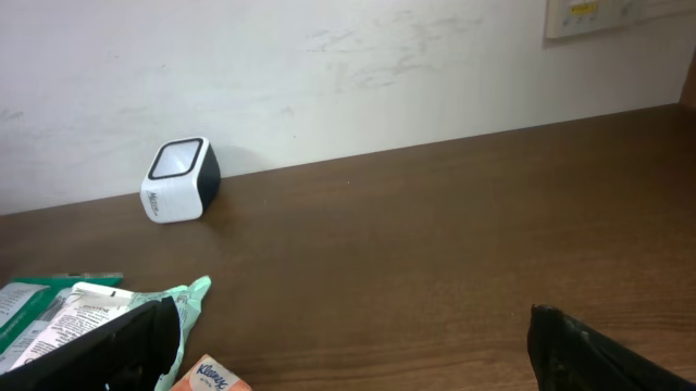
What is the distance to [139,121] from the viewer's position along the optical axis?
59.2 centimetres

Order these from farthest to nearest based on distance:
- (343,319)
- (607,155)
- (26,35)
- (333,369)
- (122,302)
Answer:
(26,35)
(607,155)
(122,302)
(343,319)
(333,369)

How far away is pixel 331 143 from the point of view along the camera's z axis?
62.1 cm

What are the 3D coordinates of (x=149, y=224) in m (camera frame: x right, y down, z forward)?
(-0.299, 0.046, 0.538)

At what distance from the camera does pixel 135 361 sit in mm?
81

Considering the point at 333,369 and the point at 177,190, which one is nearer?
the point at 333,369

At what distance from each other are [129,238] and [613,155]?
2.266 ft

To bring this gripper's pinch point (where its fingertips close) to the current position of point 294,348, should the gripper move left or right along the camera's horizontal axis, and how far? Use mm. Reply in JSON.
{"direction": "left", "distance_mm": 42}

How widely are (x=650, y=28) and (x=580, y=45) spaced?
4.09 inches

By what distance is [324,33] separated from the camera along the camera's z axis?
1.740 ft

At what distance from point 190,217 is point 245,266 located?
0.563ft

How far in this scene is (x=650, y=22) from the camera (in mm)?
533

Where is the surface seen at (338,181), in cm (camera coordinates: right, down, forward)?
(-1.0, -1.9, 55.0)

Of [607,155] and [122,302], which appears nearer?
[122,302]

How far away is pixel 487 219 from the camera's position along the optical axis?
15.87 inches

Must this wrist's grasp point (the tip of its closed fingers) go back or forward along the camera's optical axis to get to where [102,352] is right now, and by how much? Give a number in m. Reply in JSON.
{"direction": "back", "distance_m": 0.024}

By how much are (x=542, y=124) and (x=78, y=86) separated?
0.775 m

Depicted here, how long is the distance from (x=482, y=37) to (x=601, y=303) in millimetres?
417

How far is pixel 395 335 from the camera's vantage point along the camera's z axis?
0.290 metres

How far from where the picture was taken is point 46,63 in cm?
54.4

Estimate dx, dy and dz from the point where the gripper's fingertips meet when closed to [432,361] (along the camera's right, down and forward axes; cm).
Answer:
(6.6, 9.0, 16.8)

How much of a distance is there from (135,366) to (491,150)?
0.562 meters

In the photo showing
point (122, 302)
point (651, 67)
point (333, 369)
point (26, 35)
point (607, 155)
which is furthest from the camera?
point (651, 67)

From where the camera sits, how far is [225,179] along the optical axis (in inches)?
25.03

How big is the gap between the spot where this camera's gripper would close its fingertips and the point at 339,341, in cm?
21.7

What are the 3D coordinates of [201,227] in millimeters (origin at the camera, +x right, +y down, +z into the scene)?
(-203, 47, 500)
